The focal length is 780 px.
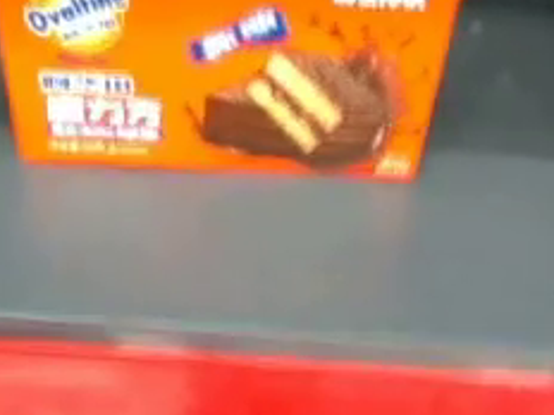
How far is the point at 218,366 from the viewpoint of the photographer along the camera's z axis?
0.27 m

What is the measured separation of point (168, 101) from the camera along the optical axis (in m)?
0.33

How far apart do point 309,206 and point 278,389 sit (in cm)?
9.5

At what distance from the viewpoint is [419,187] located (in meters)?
0.36

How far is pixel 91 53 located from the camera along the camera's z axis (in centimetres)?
31.9

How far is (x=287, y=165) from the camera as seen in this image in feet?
1.17

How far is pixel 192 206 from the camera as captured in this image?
33.2 cm

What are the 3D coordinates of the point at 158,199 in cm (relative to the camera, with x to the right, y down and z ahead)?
(-5.1, -0.4, 33.5)

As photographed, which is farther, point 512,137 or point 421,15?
point 512,137

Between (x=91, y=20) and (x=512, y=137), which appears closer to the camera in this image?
(x=91, y=20)

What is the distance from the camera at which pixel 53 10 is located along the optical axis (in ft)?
1.00

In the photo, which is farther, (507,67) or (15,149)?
(507,67)

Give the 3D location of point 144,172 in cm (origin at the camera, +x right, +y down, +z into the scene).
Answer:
(-5.9, -1.6, 34.8)

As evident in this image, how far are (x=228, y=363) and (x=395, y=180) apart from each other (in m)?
0.13

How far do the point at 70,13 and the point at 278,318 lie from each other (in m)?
0.14

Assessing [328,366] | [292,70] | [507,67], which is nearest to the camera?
[328,366]

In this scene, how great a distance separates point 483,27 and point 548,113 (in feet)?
0.32

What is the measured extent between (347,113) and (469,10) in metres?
0.21

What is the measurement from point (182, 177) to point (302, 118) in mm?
58

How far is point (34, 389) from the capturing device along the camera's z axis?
10.56 inches

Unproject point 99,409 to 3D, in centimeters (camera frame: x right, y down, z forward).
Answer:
(-6.3, 7.2, 27.1)

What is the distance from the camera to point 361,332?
28.2 centimetres

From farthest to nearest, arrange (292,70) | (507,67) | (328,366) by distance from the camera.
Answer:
(507,67), (292,70), (328,366)
